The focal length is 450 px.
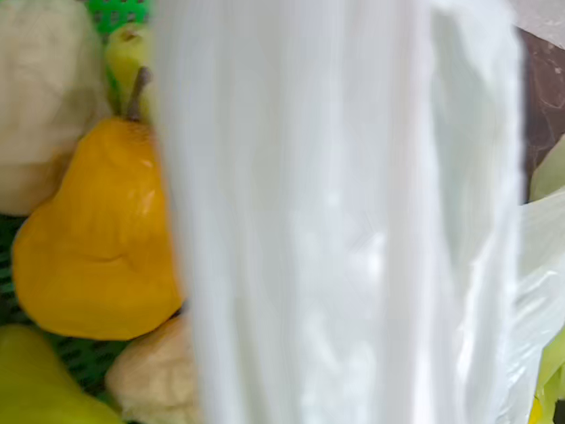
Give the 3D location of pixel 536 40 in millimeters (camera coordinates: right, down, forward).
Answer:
(307, -196, 516)

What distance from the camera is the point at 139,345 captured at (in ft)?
0.733

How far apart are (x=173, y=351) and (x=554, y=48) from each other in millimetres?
561

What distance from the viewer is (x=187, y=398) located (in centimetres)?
20.8

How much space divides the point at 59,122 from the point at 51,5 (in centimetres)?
4.4

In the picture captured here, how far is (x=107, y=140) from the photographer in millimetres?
199

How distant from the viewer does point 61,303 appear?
19.7 centimetres

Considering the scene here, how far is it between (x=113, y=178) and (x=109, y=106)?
0.046 m

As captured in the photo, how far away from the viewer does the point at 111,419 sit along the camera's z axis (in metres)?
0.193

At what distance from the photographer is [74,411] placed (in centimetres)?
18.6

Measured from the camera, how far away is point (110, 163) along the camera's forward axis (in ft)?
0.650

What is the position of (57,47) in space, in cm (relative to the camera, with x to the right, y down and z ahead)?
(-8.4, -5.9, 22.0)

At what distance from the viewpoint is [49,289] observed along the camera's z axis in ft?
0.643

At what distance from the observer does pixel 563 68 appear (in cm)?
53.4

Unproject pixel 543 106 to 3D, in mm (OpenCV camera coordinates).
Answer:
(301, -118, 486)
